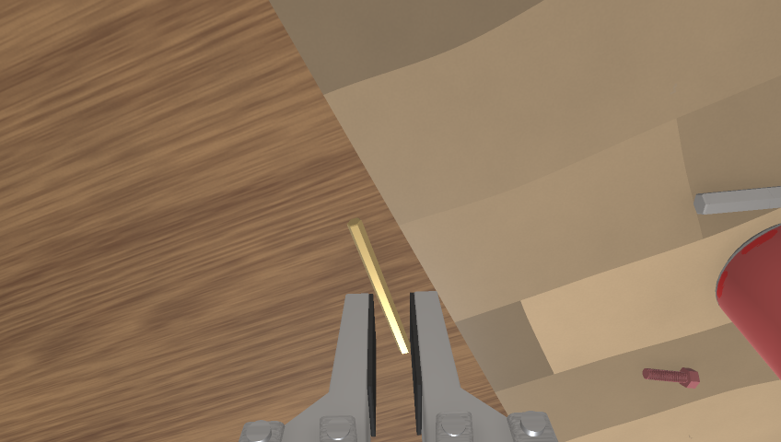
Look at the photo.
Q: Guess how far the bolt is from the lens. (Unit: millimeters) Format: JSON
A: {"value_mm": 223}
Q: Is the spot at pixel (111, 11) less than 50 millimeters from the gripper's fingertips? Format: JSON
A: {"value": false}
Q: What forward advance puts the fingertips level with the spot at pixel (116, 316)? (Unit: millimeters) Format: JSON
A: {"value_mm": 52}
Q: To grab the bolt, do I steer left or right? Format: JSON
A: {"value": "right"}
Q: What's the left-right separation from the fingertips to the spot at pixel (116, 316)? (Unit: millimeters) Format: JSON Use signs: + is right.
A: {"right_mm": -111}
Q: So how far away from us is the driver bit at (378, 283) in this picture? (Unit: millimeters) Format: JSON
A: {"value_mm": 190}
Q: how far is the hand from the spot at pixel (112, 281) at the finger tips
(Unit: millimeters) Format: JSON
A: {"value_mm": 122}
